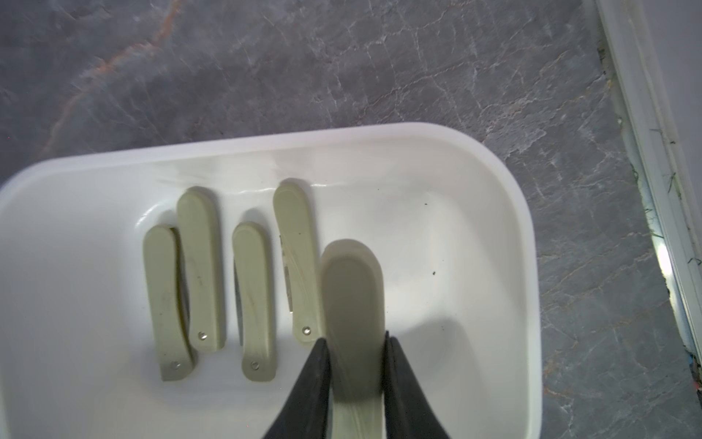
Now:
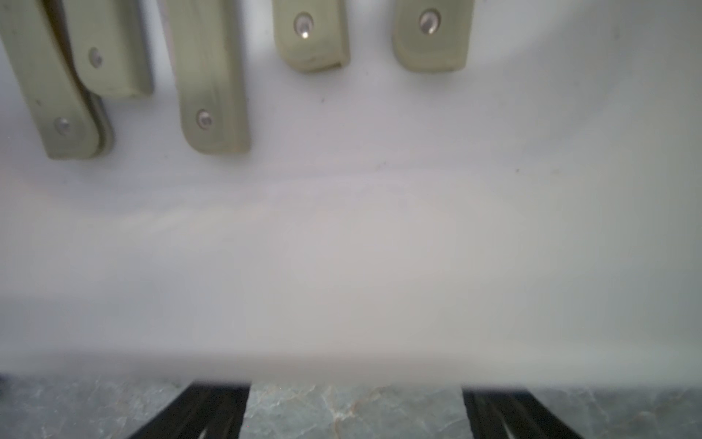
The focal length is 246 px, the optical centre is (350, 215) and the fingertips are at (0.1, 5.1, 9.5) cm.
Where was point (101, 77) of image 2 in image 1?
[203, 344]
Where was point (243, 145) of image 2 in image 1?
[271, 376]
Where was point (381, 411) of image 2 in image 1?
out of view
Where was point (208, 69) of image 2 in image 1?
[260, 345]
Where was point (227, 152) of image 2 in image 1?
[264, 380]
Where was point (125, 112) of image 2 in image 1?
[205, 355]
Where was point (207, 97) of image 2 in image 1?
[259, 357]
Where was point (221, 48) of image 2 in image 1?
[265, 340]
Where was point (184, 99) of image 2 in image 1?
[246, 356]
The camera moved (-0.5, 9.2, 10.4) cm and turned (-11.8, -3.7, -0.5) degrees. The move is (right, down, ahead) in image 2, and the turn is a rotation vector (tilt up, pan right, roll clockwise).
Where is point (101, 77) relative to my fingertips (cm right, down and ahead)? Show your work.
Same point in image 1: (203, 344)
Lens distortion: small, but non-square pixels can throw off triangulation
Depth ≈ 8.6 cm
Right of the camera ≈ -8.8 cm
Down from the camera ≈ -4.5 cm
Offset = (right, down, depth) - fingertips = (-8.8, -4.5, 8.6) - (0.1, 5.1, 9.5) = (-8.9, -9.6, -0.9) cm
Between the fingers? no
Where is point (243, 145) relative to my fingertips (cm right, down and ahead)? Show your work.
Same point in image 1: (271, 376)
Lens distortion: small, but non-square pixels can throw off triangulation
Depth ≈ 8.9 cm
Right of the camera = (x - centre x) × depth / focal length = (243 - 350) × 8.9 / 246 = -3.9 cm
Down from the camera = (y - centre y) × depth / focal length = (145 - 215) × 8.9 / 246 = -2.5 cm
Offset = (right, down, depth) - fingertips = (-3.9, -2.5, 8.9) - (0.1, 5.1, 9.5) = (-4.0, -7.6, -0.6) cm
Between the fingers? no
